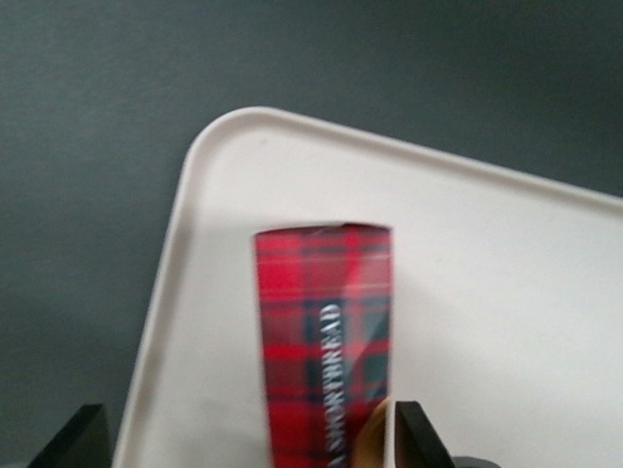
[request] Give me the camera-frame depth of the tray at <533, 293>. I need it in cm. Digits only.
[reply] 25.4
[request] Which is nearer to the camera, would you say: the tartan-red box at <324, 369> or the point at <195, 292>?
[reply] tartan-red box at <324, 369>
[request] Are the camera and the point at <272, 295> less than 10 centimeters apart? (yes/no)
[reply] No.
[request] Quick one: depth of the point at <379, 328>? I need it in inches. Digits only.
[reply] 6.1
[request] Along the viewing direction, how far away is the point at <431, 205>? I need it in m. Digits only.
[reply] 0.248
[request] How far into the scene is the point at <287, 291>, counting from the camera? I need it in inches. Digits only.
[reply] 5.9
